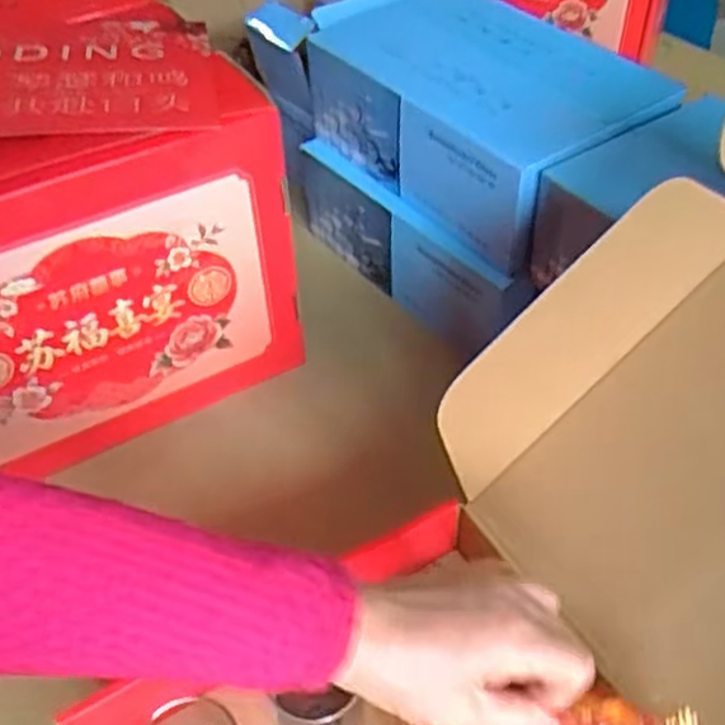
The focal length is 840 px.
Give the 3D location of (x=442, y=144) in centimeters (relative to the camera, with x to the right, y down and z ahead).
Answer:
(6.6, -18.0, 68.6)

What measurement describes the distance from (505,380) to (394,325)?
0.860ft

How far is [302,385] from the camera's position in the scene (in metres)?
0.790

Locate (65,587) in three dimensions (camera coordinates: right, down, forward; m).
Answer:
(-0.119, 0.090, 0.339)

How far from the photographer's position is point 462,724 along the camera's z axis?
39.7 cm

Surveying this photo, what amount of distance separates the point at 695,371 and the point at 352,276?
1.334 feet

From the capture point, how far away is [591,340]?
1.785ft

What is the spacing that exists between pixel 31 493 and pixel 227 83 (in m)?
0.379

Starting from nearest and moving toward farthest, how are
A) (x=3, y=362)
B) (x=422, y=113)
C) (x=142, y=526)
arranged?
(x=142, y=526)
(x=3, y=362)
(x=422, y=113)

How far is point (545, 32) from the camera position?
2.496 ft

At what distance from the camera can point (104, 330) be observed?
0.648 metres

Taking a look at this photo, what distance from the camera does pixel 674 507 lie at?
52.6cm

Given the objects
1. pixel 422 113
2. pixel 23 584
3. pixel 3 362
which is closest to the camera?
pixel 23 584

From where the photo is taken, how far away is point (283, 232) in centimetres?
68.7

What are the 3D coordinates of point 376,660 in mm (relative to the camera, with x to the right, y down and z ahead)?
(6, 136, 389)

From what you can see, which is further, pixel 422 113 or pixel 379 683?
pixel 422 113

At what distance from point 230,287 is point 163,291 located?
2.25 inches

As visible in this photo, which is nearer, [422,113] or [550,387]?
[550,387]

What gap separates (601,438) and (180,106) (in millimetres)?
370

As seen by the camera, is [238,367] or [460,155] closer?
[460,155]

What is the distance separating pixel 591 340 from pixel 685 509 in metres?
0.119

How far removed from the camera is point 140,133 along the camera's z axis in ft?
1.824

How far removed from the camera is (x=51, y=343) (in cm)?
62.8
